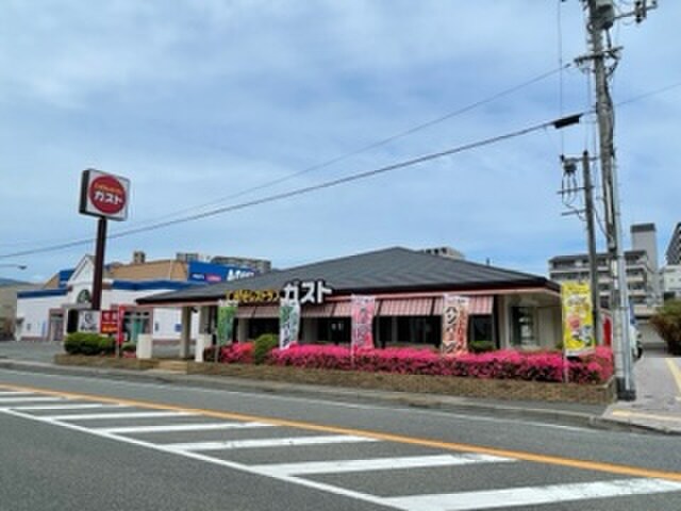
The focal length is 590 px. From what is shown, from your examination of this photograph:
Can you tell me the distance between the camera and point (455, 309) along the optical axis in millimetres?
16281

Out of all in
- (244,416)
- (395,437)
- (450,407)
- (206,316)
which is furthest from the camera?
(206,316)

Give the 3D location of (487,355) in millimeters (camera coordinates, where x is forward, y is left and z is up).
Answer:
(15109, -3789, -2558)

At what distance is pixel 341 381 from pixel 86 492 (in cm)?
1125

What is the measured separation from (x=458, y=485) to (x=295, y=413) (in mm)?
5813

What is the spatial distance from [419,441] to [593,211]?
51.6 feet

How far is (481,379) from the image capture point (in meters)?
14.4

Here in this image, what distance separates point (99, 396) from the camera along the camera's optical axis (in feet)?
45.7

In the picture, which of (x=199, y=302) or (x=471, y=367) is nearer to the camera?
(x=471, y=367)

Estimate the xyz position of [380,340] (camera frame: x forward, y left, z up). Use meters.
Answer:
(21.47, -1.46, -3.09)

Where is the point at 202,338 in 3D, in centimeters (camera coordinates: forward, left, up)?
(2228, 522, -313)

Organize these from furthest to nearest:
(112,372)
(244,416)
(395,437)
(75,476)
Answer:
(112,372)
(244,416)
(395,437)
(75,476)

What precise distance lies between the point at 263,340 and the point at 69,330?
18.7m

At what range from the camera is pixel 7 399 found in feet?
42.9

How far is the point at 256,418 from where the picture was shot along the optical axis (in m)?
10.6

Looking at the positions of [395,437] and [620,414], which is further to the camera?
[620,414]

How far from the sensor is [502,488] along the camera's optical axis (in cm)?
598

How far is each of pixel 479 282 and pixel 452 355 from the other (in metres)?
2.97

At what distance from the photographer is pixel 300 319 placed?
22328 millimetres

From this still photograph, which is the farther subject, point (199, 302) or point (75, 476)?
point (199, 302)

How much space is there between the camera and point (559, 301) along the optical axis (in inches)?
896

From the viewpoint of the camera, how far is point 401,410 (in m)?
12.5

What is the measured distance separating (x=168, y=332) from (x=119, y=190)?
18589 millimetres
